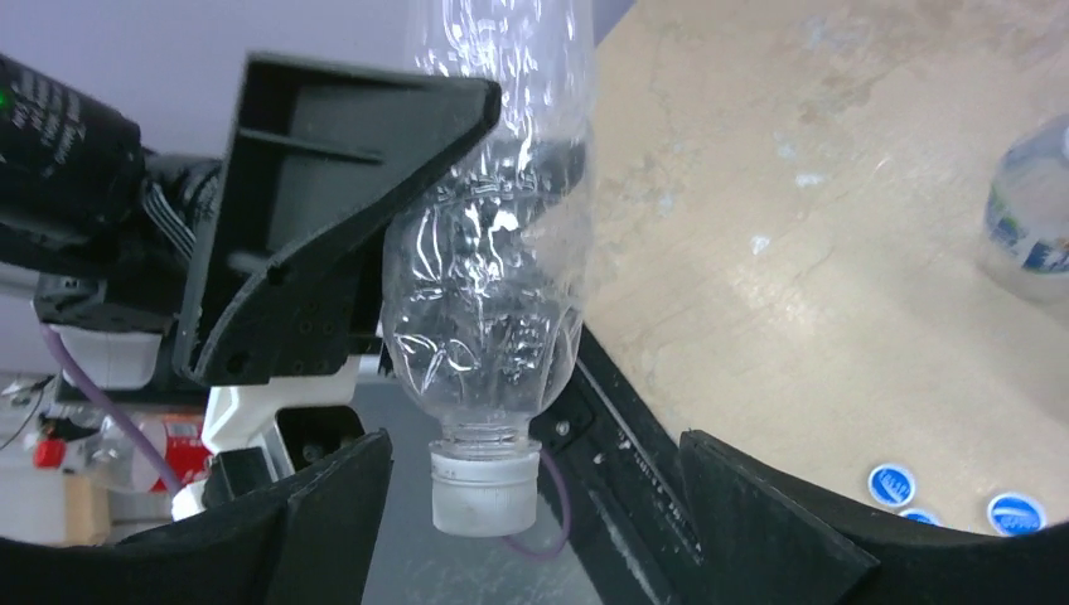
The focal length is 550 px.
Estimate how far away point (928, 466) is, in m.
0.396
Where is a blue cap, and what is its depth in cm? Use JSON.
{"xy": [893, 484], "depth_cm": 39.8}
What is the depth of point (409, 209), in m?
0.157
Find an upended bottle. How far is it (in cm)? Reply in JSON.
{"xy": [492, 240], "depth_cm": 14.8}
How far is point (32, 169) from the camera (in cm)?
18.2
